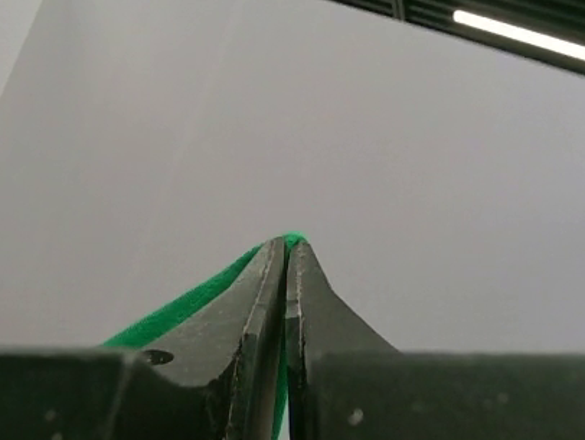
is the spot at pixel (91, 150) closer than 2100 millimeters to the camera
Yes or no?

yes

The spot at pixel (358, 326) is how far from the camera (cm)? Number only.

9.3

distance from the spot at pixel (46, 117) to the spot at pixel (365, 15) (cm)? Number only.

61.3

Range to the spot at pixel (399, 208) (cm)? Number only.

89.0

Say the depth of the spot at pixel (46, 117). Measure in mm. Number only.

1056

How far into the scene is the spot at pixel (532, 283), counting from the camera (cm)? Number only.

83.2

